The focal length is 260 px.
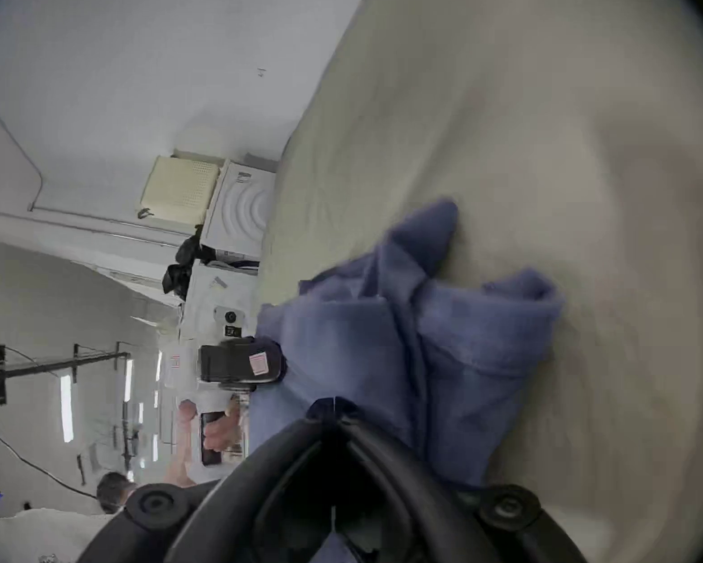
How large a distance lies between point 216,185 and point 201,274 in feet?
1.74

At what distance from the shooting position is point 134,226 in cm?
167.0

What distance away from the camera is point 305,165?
0.59m

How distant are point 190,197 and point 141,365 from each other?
10.684 feet

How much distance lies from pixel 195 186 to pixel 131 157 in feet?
2.42

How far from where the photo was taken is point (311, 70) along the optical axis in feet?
2.83

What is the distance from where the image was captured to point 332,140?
1.300ft

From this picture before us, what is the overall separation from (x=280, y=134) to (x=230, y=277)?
0.85m

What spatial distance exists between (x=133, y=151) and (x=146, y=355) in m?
3.14

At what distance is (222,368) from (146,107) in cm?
163.8

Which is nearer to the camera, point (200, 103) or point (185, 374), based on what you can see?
point (185, 374)

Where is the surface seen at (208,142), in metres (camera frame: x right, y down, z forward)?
(-0.880, -0.885, 1.290)

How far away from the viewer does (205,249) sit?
1.23m

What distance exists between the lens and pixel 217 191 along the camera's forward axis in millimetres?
1255

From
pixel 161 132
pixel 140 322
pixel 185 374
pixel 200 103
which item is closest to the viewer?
pixel 185 374

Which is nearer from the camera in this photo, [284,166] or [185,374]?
[185,374]

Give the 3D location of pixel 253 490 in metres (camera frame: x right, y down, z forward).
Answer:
(-0.024, 0.053, 0.047)

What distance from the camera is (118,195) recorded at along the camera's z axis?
1.55 m

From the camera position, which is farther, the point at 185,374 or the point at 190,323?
the point at 190,323

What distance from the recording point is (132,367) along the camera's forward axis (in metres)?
2.80

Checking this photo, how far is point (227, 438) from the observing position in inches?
10.24

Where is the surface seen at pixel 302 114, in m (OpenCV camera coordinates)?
(-0.236, -0.860, 1.117)

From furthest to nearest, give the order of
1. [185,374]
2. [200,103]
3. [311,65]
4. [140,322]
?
[140,322] → [200,103] → [311,65] → [185,374]
